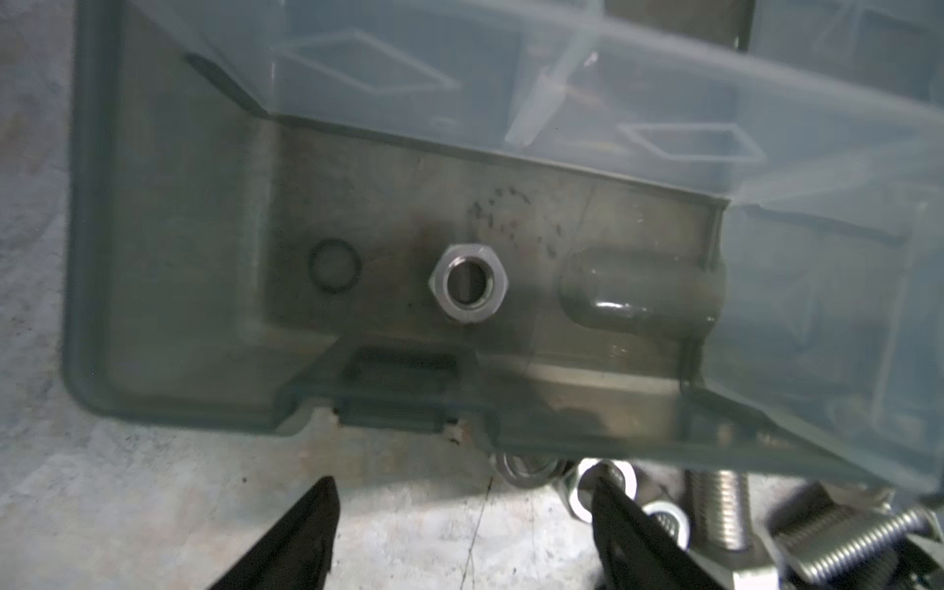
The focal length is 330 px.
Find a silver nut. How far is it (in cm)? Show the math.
Pixel: (470, 308)
Edge pixels: (448, 247), (489, 316)
Apparent size = √((489 - 448)² + (316 - 247)²) = 80 px
Actual size ≈ 2.2 cm
Depth = focal length × actual size / apparent size = 330 × 2.2 / 80 = 9.1 cm
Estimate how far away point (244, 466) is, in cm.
10.5
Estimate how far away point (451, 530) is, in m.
0.114
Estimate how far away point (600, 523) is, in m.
0.088
